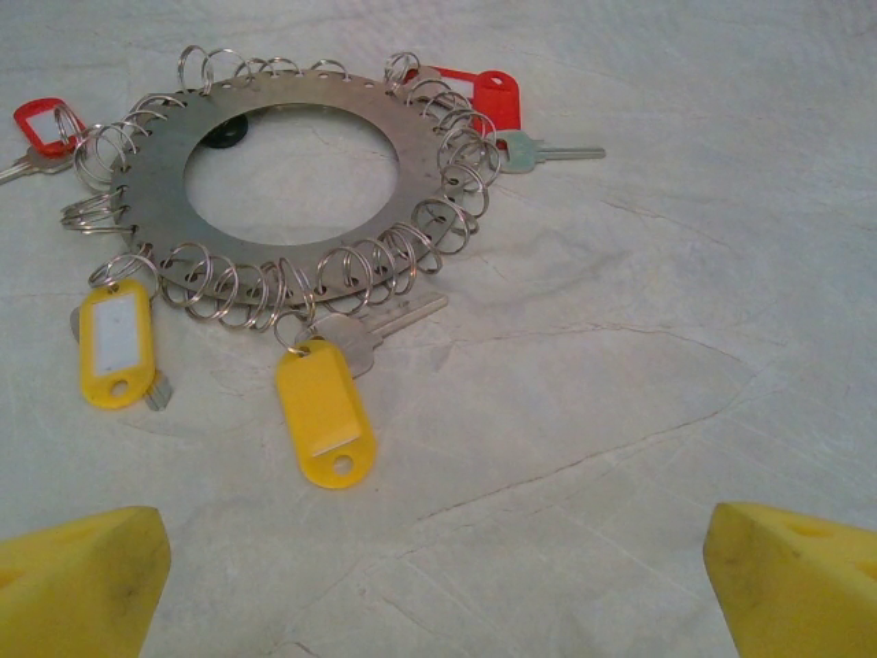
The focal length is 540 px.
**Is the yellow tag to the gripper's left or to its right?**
left

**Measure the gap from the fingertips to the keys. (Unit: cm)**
9.8

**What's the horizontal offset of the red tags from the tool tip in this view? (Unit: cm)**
2.5 to the right

